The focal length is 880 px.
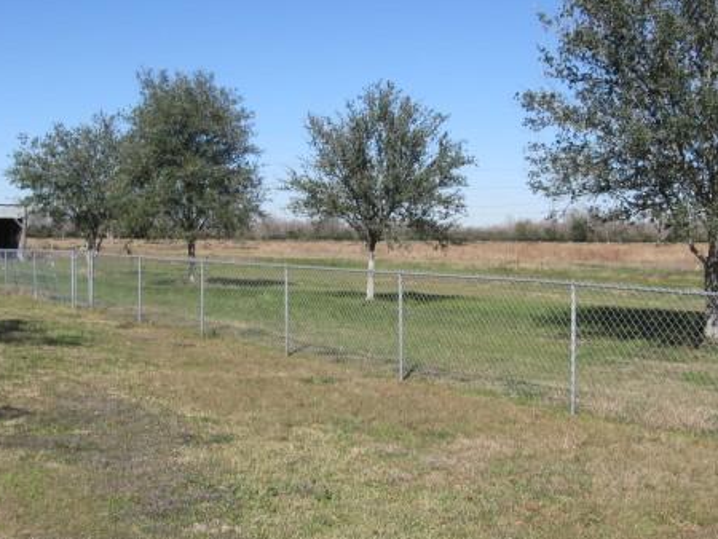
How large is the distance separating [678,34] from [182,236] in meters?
19.1

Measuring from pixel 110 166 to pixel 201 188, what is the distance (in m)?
12.3

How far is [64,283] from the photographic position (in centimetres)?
2187

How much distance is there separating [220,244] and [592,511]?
60983 millimetres

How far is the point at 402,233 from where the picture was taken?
2363cm

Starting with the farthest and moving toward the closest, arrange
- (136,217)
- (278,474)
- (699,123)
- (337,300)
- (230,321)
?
(136,217) → (337,300) → (230,321) → (699,123) → (278,474)

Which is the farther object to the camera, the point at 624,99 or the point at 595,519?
the point at 624,99

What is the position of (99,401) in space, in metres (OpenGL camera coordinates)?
(-2.52, -1.28, -8.74)

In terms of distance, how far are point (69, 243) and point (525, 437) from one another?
63.4 m

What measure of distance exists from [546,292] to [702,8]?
15.2 metres

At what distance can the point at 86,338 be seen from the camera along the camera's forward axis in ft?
44.7

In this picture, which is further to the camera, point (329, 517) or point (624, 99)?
point (624, 99)

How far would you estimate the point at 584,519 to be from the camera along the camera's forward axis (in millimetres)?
5067

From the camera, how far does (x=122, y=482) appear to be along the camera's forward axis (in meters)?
5.85

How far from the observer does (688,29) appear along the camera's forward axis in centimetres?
1302

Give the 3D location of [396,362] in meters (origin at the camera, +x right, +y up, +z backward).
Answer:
(0.48, -1.18, -11.23)

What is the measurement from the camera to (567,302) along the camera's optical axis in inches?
895

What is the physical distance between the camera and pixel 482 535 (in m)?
4.80

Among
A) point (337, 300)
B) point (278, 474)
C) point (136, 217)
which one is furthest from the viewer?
point (136, 217)

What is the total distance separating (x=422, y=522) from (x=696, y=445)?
9.57 feet

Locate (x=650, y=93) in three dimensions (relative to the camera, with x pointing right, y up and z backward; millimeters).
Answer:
(4584, 2775, -13713)

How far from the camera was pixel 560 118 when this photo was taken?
1436 cm

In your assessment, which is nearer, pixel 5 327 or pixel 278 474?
pixel 278 474
